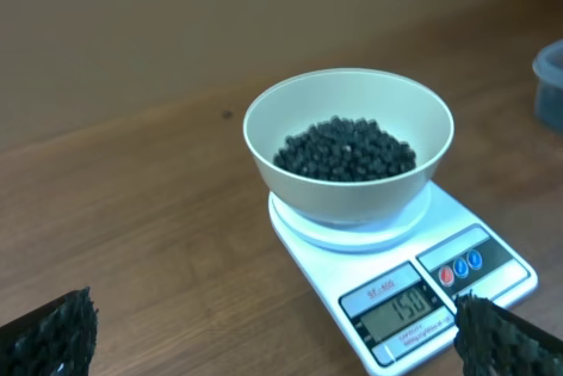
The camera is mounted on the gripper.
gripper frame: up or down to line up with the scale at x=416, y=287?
down

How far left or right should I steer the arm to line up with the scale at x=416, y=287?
right 3.9 in

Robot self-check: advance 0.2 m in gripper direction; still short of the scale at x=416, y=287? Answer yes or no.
no

